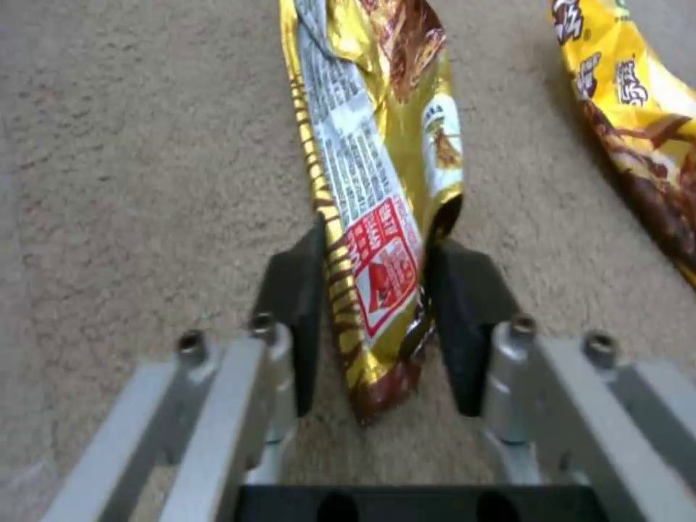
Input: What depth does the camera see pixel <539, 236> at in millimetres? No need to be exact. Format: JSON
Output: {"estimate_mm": 159}
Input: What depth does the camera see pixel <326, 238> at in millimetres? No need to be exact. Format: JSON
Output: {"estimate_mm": 127}
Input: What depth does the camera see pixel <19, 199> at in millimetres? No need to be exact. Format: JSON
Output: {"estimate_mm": 128}
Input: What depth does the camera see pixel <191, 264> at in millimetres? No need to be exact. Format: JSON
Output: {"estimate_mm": 128}
